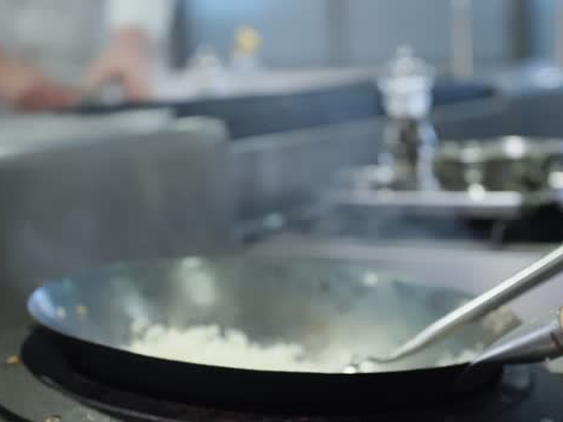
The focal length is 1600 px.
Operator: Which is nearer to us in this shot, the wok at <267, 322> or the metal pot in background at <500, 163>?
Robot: The wok.
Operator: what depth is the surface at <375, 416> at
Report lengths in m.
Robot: 1.02 meters.
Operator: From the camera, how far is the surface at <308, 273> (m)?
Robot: 1.26 meters.
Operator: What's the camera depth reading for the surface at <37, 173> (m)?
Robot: 1.29 meters.
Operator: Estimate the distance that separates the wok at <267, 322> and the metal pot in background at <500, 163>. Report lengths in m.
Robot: 0.74 meters.
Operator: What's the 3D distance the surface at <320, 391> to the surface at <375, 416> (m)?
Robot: 0.04 meters.
